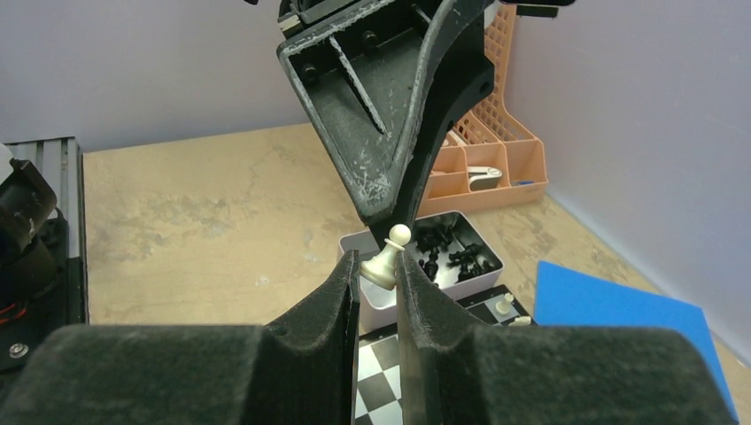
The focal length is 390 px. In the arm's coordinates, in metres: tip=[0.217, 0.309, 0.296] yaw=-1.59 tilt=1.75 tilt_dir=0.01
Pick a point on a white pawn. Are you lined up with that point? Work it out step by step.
White pawn: at (379, 267)
Going straight down, the gripper lands: below the picture
Gap right in the picture: about 0.000 m
Gap up in the picture: about -0.009 m (as if seen from straight overhead; perspective puts the point's pixel above the landing spot)
Picture right, in the arm's axes = (cos(yaw), sin(yaw)) = (cos(-1.59), sin(-1.59)) = (-0.019, -1.000)
Picture up, in the arm's axes = (-sin(yaw), cos(yaw)) = (1.000, -0.019)
Move = gap right * picture right + gap up * picture up = 0.000 * (-0.019, -1.000) + (-0.009) * (1.000, -0.019) = (-0.009, 0.000) m
Goal = tip + move = (0.217, 0.309) + (-0.009, 0.000) = (0.208, 0.309) m
Length of the move = sqrt((-0.009)^2 + 0.000^2) = 0.009 m
Lined up (within 0.02 m)? 0.009 < 0.02, so yes
